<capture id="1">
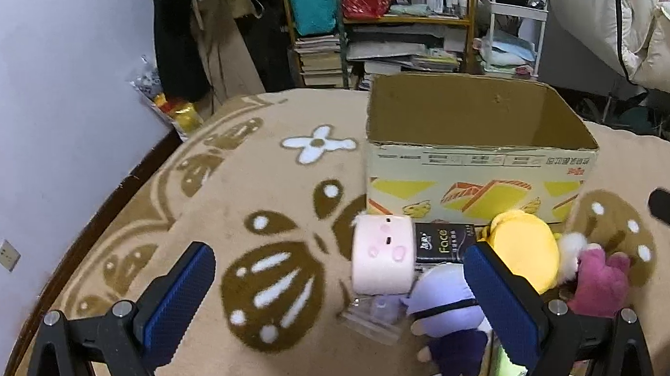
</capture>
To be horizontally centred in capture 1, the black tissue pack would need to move left.
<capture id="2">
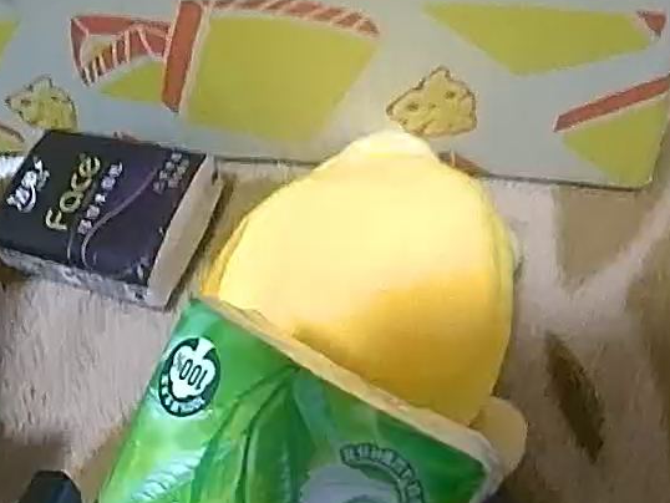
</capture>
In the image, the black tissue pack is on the left.
